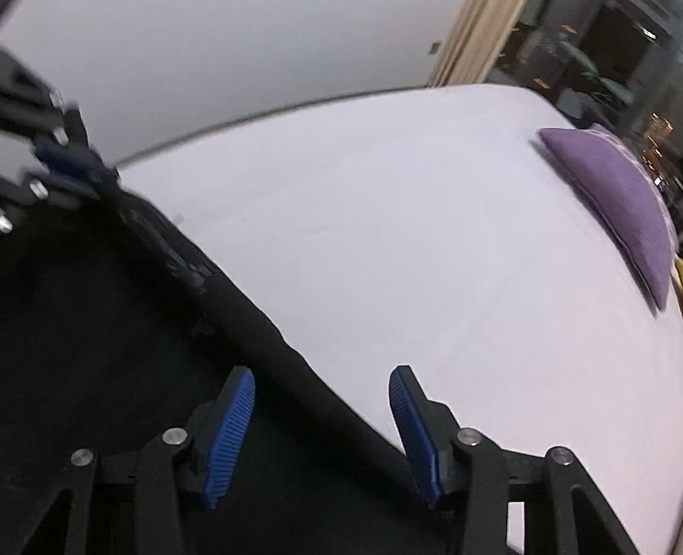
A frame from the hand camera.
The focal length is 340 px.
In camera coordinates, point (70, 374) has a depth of 13 centimetres.
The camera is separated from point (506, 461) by 7 centimetres.
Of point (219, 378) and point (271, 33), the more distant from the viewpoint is point (271, 33).
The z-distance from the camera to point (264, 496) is 13 centimetres.
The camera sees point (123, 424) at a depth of 13 centimetres.
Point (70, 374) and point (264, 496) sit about 12 centimetres from each other.
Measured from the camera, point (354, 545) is 13 centimetres away.
